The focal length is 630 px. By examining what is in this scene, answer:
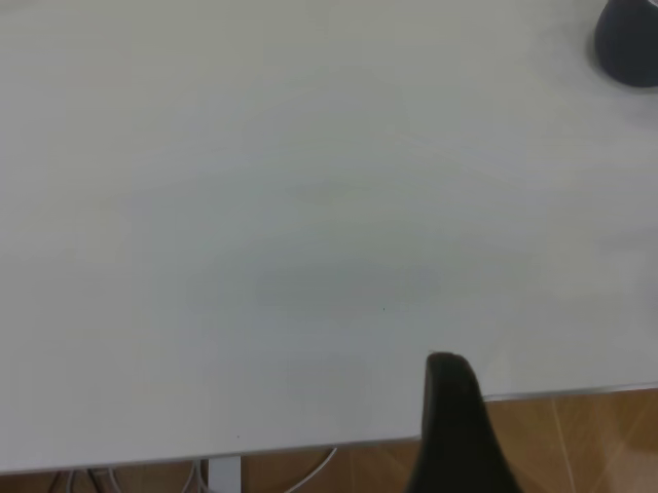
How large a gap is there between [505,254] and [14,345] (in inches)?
14.96

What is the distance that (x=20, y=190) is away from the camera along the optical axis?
1.755ft

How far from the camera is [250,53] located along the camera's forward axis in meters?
0.602

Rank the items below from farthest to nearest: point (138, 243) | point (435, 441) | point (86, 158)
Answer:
point (86, 158)
point (138, 243)
point (435, 441)

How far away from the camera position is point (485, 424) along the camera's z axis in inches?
3.86

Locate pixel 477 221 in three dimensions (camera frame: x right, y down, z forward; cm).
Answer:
(11.6, -2.7, 51.5)

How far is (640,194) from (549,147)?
0.270 feet

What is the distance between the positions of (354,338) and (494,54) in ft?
1.024

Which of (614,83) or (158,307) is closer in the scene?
(158,307)

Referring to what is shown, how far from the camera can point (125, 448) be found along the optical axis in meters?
0.439

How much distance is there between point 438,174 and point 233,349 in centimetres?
22.5

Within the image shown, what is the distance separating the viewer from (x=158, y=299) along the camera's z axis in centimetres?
48.8

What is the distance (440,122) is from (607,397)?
3.441 ft

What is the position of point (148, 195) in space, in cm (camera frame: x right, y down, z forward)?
(-15.7, -4.9, 53.1)

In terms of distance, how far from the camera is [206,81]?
1.926 feet

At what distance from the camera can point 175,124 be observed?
564 mm

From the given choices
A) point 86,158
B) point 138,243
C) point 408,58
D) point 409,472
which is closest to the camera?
point 138,243

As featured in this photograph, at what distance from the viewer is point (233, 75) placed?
59.0 centimetres

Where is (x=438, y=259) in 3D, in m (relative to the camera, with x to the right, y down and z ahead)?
(0.081, 0.004, 0.499)

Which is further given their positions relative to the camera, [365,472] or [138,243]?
[365,472]

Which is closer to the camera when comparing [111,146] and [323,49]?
[111,146]

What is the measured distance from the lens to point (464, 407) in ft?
0.331

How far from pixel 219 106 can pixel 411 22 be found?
0.676 feet
